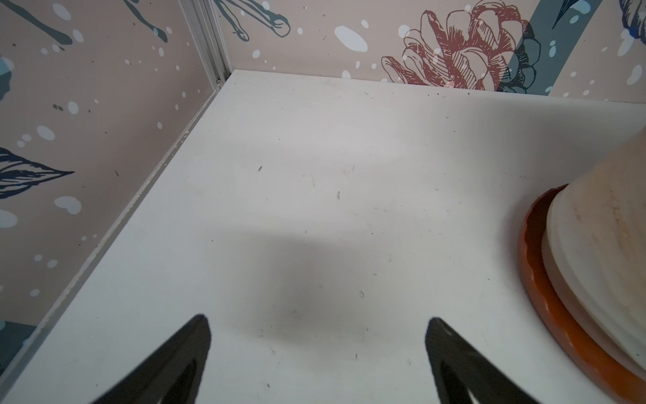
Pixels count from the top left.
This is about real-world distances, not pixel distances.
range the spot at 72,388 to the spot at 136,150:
10.7 inches
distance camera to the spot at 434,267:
9.1 inches
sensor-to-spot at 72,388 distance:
7.2 inches
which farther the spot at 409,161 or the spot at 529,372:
The spot at 409,161
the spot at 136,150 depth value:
13.3 inches
